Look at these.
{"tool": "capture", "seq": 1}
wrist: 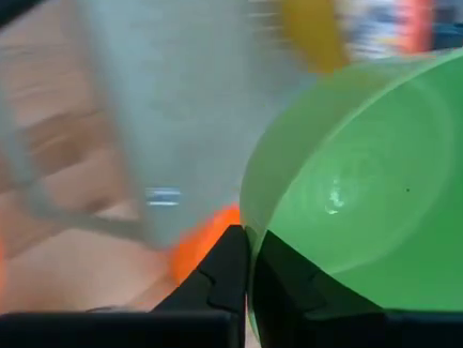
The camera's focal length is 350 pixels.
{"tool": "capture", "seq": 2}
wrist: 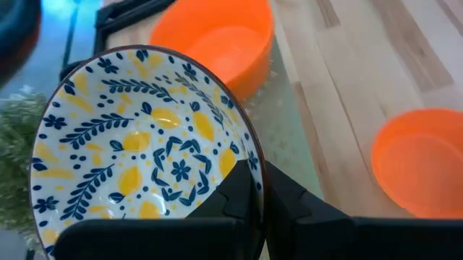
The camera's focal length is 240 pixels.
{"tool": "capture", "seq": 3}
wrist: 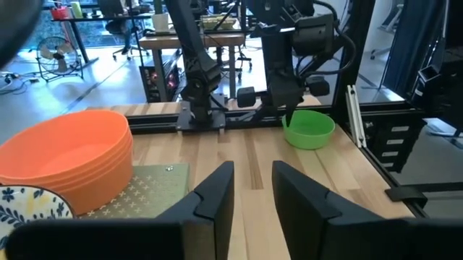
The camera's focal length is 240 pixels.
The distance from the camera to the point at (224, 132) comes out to 60.8cm.
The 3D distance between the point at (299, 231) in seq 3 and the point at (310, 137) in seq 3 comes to 45.8cm.
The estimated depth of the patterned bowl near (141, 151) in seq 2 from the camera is 15.3cm.
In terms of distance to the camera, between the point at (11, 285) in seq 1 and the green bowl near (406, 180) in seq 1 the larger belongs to the point at (11, 285) in seq 1.
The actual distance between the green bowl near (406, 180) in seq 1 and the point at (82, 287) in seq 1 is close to 23.8cm.
